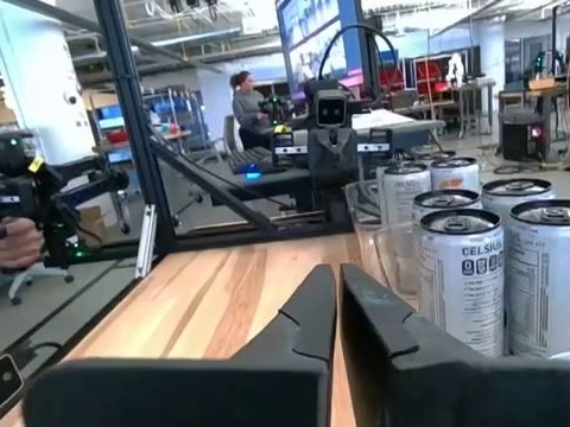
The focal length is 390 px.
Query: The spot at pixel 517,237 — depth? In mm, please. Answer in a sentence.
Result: By my estimate, the spot at pixel 517,237 is 256 mm from the camera.
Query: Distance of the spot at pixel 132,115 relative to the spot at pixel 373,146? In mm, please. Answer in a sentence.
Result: The direct distance between the spot at pixel 373,146 and the spot at pixel 132,115 works out to 464 mm.
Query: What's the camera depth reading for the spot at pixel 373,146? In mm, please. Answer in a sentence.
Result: The spot at pixel 373,146 is at a depth of 585 mm.
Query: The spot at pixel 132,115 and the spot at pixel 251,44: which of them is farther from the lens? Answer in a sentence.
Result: Given the spot at pixel 132,115 and the spot at pixel 251,44, the farther one from the lens is the spot at pixel 251,44.
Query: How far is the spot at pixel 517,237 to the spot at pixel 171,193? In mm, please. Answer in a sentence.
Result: Between the spot at pixel 517,237 and the spot at pixel 171,193, the distance is 700 mm.
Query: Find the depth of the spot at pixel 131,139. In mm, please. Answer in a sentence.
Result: The spot at pixel 131,139 is at a depth of 760 mm.
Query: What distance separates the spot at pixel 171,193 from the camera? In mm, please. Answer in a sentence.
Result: Seen from the camera, the spot at pixel 171,193 lies at a depth of 829 mm.
